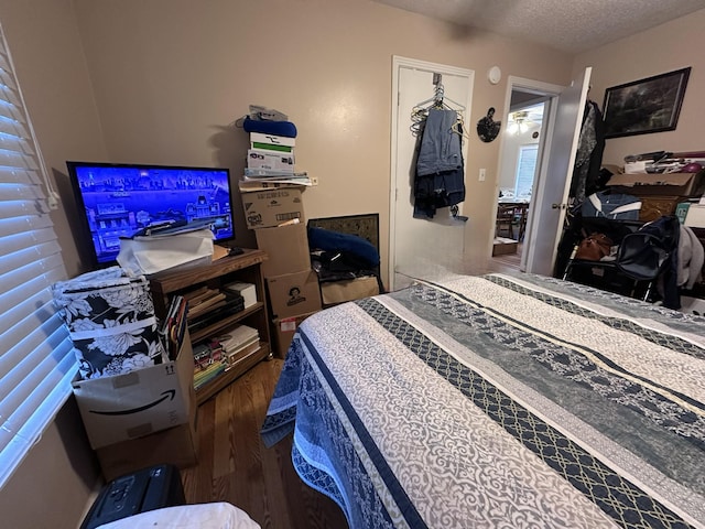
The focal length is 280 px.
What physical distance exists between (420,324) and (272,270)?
3.89 feet

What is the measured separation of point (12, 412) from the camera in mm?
762

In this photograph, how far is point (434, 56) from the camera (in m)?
2.40

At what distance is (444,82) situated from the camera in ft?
8.18

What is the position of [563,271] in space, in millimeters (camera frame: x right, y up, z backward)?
(2121, -72, -2842)

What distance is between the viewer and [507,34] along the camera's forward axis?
2.59m

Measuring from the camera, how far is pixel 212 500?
3.50 ft

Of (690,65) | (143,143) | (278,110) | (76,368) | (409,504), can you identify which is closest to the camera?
(409,504)

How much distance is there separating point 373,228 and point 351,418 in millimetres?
2037

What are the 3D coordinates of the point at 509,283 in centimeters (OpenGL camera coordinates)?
(72, -9, -130)

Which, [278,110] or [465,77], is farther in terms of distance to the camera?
[465,77]

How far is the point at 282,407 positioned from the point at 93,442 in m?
0.65

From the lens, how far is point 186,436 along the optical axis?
1.15 metres

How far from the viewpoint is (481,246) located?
313cm

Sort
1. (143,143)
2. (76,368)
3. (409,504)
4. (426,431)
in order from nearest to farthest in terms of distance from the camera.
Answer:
1. (409,504)
2. (426,431)
3. (76,368)
4. (143,143)

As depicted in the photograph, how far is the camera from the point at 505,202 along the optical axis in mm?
5789

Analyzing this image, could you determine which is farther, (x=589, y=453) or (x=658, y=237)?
(x=658, y=237)

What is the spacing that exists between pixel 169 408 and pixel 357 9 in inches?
107

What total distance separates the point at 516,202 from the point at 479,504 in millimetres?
6438

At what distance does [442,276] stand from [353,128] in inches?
64.4

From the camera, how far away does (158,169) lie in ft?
4.60

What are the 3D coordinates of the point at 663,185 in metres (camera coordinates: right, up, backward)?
(2.52, 0.64, -2.29)
